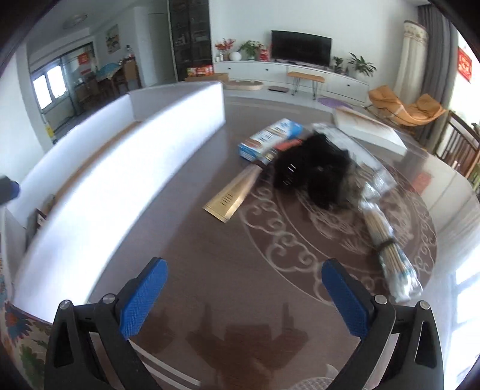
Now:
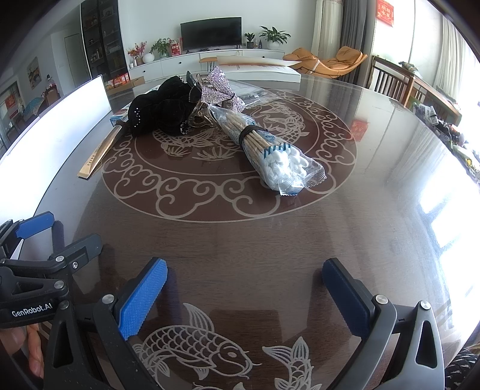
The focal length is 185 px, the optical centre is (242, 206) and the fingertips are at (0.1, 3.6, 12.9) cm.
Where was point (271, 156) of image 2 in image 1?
[403, 279]
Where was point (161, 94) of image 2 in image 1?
[313, 154]
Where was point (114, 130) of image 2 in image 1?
[252, 169]
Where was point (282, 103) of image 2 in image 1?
[397, 190]
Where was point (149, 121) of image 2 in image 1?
[299, 182]
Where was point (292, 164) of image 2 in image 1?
[410, 282]
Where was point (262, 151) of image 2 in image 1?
[398, 271]
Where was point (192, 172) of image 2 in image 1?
[343, 262]
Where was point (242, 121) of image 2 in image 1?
[385, 227]
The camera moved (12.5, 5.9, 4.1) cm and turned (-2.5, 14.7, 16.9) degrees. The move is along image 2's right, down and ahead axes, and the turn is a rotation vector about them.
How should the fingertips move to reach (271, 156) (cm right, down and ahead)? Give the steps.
Match in image 1: (403, 279)
Lens distortion: too large to triangulate
Depth ~ 12.9 cm
Right of the camera = (x - centre x) * depth / focal length = (271 - 242) * 12.9 / 185 = 2.0 cm
Down from the camera = (y - centre y) * depth / focal length = (156 - 206) * 12.9 / 185 = -3.5 cm
Offset = (right, down, depth) - fingertips = (2.0, -3.5, 12.9) - (0.1, 3.6, 12.9) = (1.9, -7.1, 0.0) cm
Between the fingers? no
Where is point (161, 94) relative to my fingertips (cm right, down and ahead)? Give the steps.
Match in image 1: (313, 154)
Lens distortion: too large to triangulate
Depth ~ 20.8 cm
Right of the camera ~ -11.4 cm
Down from the camera ~ -15.7 cm
Offset = (right, down, depth) - fingertips = (-11.4, -15.7, 20.8) - (0.1, 3.6, 12.9) = (-11.5, -19.3, 7.9) cm
Between the fingers? no
